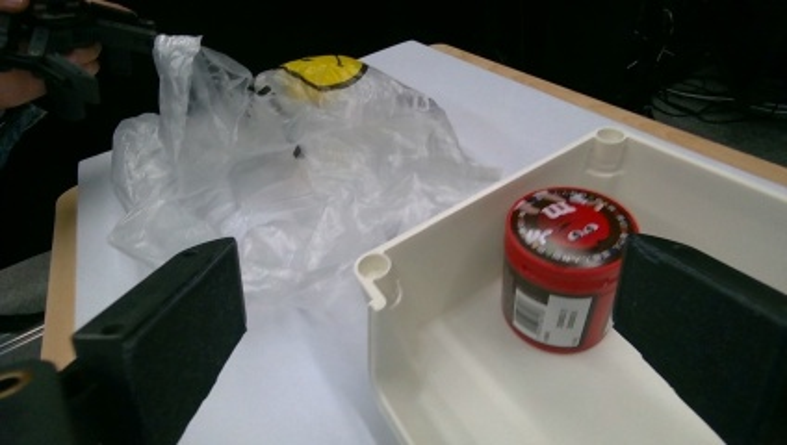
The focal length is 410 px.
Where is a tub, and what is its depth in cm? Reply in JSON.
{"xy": [565, 269], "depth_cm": 18.9}
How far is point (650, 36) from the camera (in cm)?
154.6
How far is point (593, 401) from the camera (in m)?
0.217
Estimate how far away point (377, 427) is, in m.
0.226
